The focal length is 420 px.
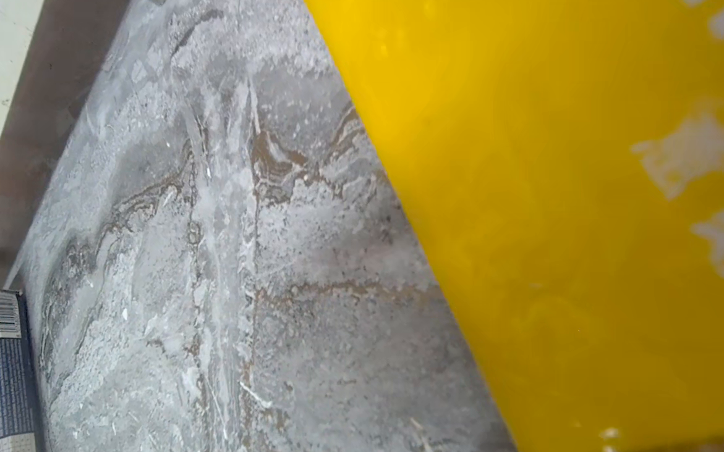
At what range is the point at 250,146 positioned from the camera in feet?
0.513

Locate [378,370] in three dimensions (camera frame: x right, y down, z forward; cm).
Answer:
(0.4, 3.9, 11.7)

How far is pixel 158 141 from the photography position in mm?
193

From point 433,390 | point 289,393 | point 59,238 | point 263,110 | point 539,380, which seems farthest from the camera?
point 59,238

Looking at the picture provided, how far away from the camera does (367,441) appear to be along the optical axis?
0.116 meters

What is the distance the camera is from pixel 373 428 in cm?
11.6

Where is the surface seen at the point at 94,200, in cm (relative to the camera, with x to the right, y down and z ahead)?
(-16.1, -1.5, 22.7)

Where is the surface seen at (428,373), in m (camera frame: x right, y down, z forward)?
(0.016, 0.036, 0.110)

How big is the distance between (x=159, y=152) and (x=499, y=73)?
165 mm

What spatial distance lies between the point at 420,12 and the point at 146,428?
19.2cm

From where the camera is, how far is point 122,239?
205 mm

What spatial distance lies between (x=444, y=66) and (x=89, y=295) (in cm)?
23.2

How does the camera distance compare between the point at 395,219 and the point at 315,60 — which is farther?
the point at 315,60

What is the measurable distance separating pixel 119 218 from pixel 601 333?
219 millimetres

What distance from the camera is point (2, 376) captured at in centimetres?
24.0

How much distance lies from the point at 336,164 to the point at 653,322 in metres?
0.089

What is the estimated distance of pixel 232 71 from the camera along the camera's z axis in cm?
16.7

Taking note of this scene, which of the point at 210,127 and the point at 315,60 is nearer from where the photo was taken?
the point at 315,60

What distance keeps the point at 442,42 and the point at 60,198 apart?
0.280 m

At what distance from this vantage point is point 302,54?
0.480 feet

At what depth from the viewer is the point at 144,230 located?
193mm

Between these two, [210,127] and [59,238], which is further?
[59,238]

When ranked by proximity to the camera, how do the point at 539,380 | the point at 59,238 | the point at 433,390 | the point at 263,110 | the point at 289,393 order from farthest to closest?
the point at 59,238 > the point at 263,110 > the point at 289,393 > the point at 433,390 > the point at 539,380
